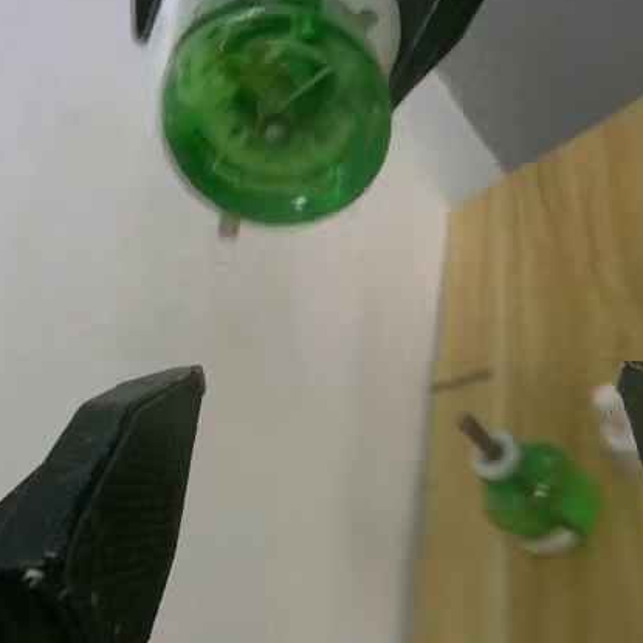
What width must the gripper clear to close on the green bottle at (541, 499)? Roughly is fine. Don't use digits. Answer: Four centimetres
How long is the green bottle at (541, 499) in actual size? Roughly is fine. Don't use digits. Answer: Seven centimetres
